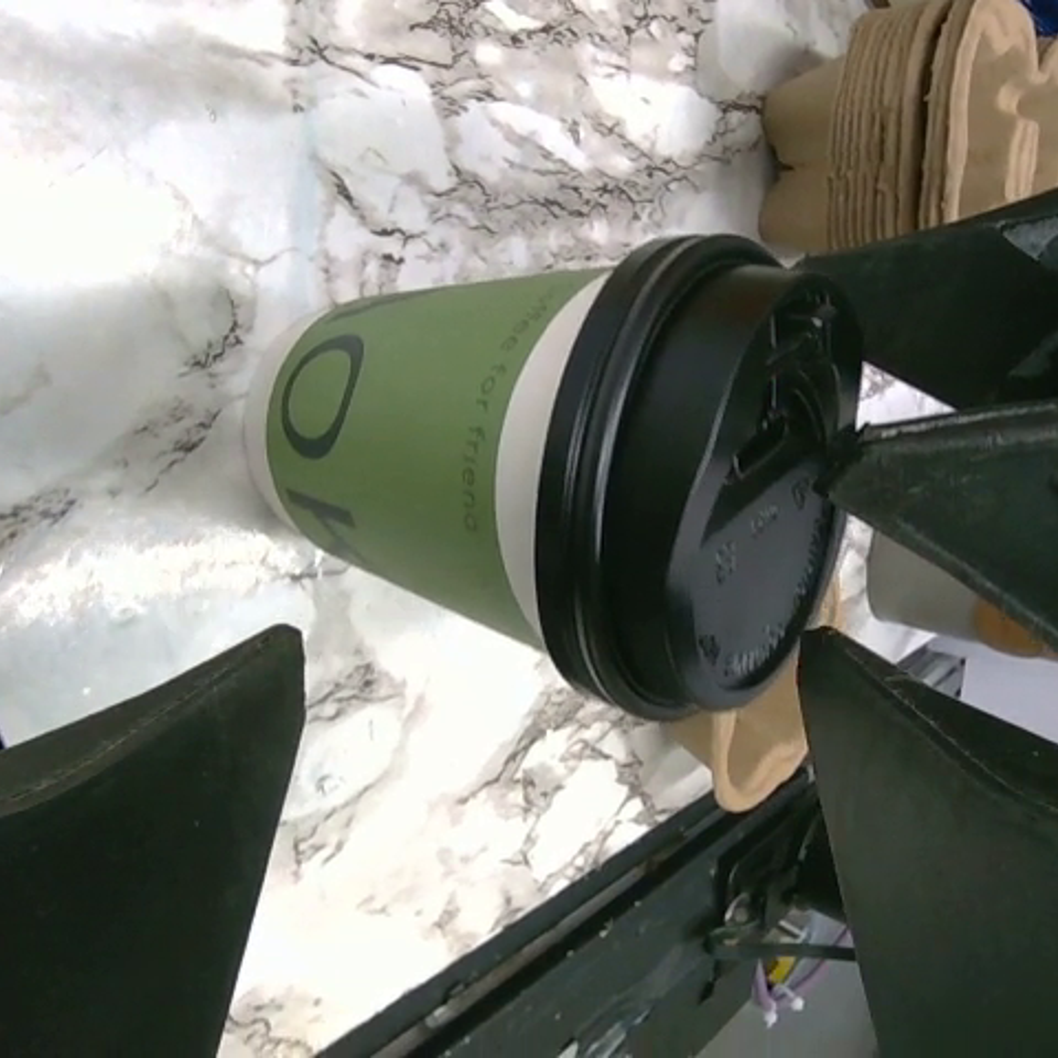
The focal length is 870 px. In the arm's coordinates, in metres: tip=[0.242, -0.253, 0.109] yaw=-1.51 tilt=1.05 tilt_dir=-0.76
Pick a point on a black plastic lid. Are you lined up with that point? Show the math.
Black plastic lid: at (686, 530)
Spot straight below the gripper: (550, 648)
Gap right in the image ≈ -0.002 m
Gap up in the image ≈ 0.025 m
Image right, in the arm's axes = (cos(yaw), sin(yaw)) = (cos(-1.51), sin(-1.51)) = (0.061, -0.998)
Image up, in the arm's axes = (-sin(yaw), cos(yaw)) = (0.998, 0.061)
Move = gap right × image right + gap up × image up = -0.002 × (0.061, -0.998) + 0.025 × (0.998, 0.061) = (0.025, 0.004) m
Goal = tip + move = (0.242, -0.253) + (0.025, 0.004) = (0.267, -0.249) m
Length of the move = √(0.025² + 0.004²) = 0.025 m
Lined up (within 0.02 m)? 0.025 ≥ 0.02, so no
